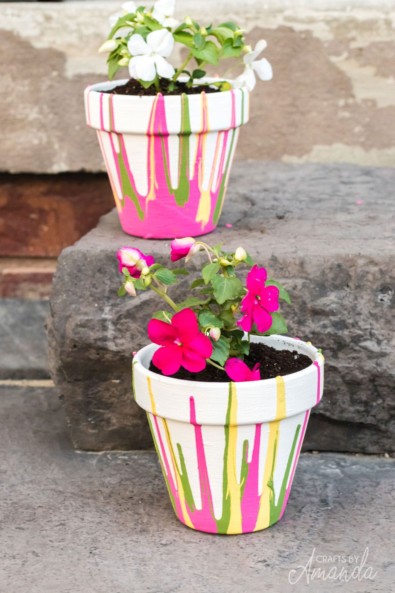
Operator: Tell me the distance between the camera and the pot rim seen at x=214, y=385.
(A) 1355 mm
(B) 731 mm
(C) 2512 mm
Robot: (B)
Operator: How far apart are the yellow paint drip seen at x=271, y=458 and the green paint drip seen at x=183, y=155 in real space, point to point?
(A) 251 mm
(B) 554 mm
(C) 169 mm
(D) 373 mm
Robot: (A)
Operator: Between the drip painted flower pot seen at x=229, y=438 and the green paint drip seen at x=183, y=155, which is nearer the lens?
(A) the green paint drip
(B) the drip painted flower pot
Robot: (B)
